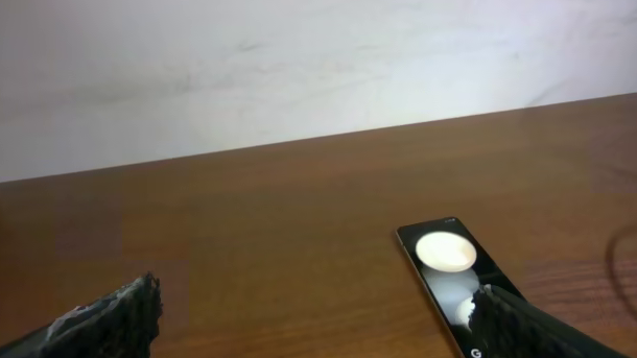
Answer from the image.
Estimate how far the white wall at (301, 65) lies from point (116, 181) in the physical scene. Reply in plain English. Answer: roughly 36.0 cm
What's the as-the-crow-flies distance from point (473, 232) to point (115, 281)? Reply in plain English. Answer: That's roughly 38.1 cm.
From point (551, 54), how far is point (64, 29)? Reply in plain English. Answer: Around 78.8 cm.
Can you tell how far point (115, 281) is from the camera? Reply in plain English. Answer: Somewhere near 35.5 cm.
